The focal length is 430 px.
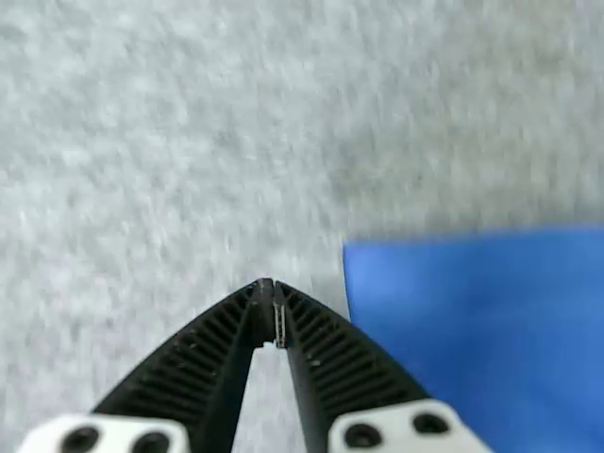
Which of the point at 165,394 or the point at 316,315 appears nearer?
the point at 165,394

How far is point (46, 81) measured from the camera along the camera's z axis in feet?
0.476

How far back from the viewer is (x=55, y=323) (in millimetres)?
170

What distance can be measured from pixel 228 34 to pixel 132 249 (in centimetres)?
8.5

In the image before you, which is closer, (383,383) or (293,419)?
(383,383)

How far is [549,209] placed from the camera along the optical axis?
0.523ft

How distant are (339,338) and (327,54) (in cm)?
9.3

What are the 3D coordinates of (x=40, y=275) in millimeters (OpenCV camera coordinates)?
(-96, 21, 165)

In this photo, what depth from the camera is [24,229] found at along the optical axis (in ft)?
0.525

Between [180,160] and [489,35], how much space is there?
0.113 metres

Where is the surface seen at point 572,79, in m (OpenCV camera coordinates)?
(0.096, -0.048, 0.146)

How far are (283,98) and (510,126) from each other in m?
0.080

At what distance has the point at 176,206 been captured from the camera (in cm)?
15.8

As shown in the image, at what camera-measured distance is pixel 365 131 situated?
0.150m

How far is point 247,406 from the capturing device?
0.182m

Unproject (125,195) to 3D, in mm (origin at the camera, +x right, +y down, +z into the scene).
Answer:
(-60, -9, 157)

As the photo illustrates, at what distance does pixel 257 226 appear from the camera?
0.159 m

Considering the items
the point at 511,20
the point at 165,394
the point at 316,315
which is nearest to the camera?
the point at 165,394

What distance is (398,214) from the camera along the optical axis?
159 millimetres

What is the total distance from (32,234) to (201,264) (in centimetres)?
6.3

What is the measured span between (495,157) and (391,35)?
2.23 inches

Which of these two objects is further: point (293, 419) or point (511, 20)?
point (293, 419)

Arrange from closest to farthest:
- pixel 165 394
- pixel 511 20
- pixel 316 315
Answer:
1. pixel 165 394
2. pixel 316 315
3. pixel 511 20
